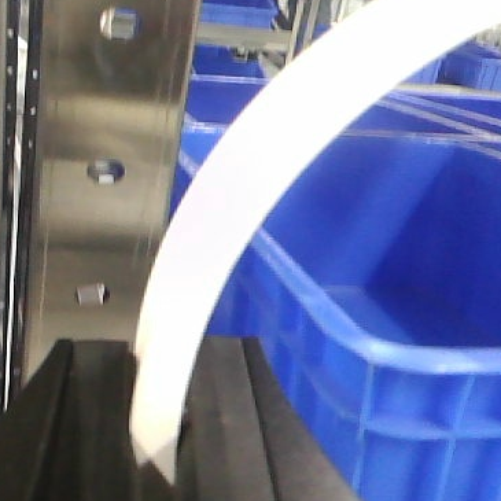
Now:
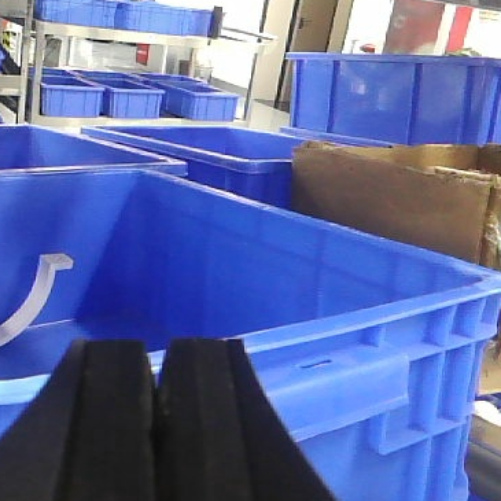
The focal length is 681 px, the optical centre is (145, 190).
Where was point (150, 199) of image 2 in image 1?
[466, 176]
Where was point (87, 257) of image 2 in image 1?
[385, 227]
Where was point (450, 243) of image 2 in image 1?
out of view
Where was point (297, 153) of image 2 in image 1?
out of view
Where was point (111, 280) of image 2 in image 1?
[408, 255]
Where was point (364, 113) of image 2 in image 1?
out of view
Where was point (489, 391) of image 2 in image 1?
out of view
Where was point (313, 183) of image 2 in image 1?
out of view
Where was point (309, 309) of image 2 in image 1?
out of view
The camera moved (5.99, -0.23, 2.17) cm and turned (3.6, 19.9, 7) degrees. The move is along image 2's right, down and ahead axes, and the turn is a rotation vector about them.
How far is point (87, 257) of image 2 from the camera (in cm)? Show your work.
Same point in image 1: (385, 227)
Lens distortion: small
Without the rotation = (385, 227) rotated by (-3.6, -19.9, -7) degrees = (145, 253)
Parallax in x = 145 - 87 = 58 px
Pixels from centre = 145 - 145 = 0 px
Depth = (focal length · move right - pixels from centre · move ahead) / parallax = (681 · 5.99 - 0 · 2.17) / 58 = (4079.19 - 0) / 58 = 4079.19 / 58 = 70.3 cm
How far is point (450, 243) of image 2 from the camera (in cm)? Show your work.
Same point in image 1: out of view, so can't triangulate
Depth ≈ 63.1 cm
